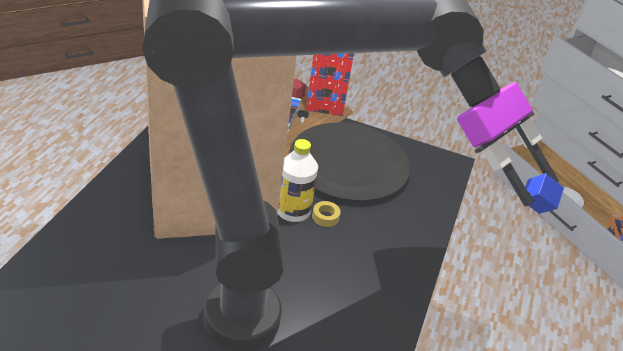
Prompt: Tell me whether the bottle at column 297, row 183 is closer to the camera than the plate at column 355, row 161. Reply YES or NO.
Response: YES.

Prompt: Which one is closer to the lens, the spot at pixel column 146, row 39 or the block at column 544, row 193, in this image?
Response: spot at pixel column 146, row 39

Prompt: Is the spot at pixel column 275, row 27 farther from the camera than the spot at pixel column 220, row 271, or is it the other way around?
Response: spot at pixel column 220, row 271

Prompt: Work out how far the spot at pixel column 564, row 71 is from the camera's viewpoint. (Unit: metres) Digits only.
Response: 2.49

Prompt: Does the spot at pixel column 53, row 175 appear closer to the camera than the spot at pixel column 375, row 154 in this picture? Reply YES or NO.
Response: NO.

Prompt: Depth to the spot at pixel column 192, row 221, please. (Unit: metres) Digits only.
Response: 1.24

